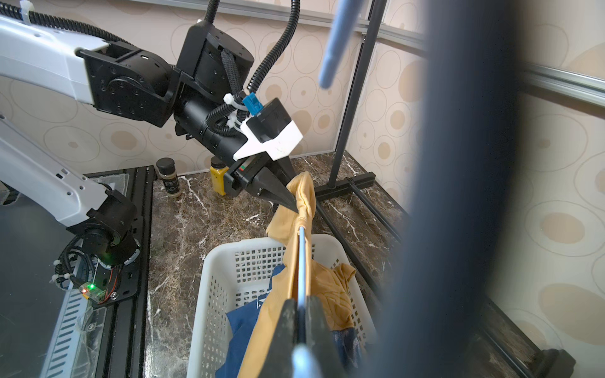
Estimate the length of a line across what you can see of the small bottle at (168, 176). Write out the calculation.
Real span ≈ 11.1 cm
Opposite edges: (164, 158), (174, 197)
Apparent span = √((174 − 164)² + (197 − 158)²) = 40 px
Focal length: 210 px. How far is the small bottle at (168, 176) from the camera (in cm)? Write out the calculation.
Depth = focal length × real span ÷ apparent span = 210 × 11.1 ÷ 40 = 58.3 cm
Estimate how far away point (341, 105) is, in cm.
86.4
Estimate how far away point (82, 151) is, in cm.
57.6
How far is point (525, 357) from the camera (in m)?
0.43
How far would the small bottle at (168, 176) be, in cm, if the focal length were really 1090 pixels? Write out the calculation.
Depth = focal length × real span ÷ apparent span = 1090 × 11.1 ÷ 40 = 302.5 cm
